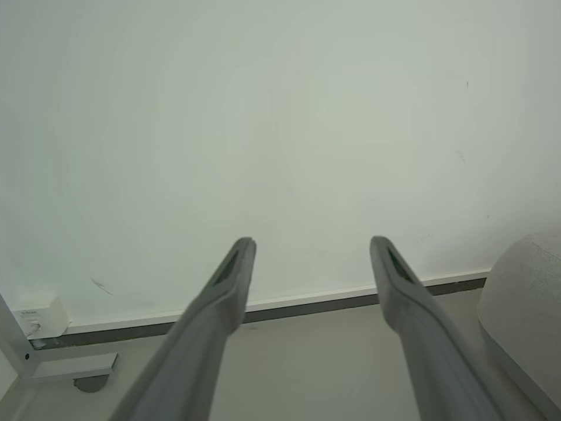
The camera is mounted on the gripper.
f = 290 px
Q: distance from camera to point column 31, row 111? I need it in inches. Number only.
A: 21
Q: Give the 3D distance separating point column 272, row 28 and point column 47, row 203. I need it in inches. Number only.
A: 22
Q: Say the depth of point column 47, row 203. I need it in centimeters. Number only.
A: 61
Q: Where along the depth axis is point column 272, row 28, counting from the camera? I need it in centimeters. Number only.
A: 53
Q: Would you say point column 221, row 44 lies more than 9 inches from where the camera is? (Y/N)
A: Y
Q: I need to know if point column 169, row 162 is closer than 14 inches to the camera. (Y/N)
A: N
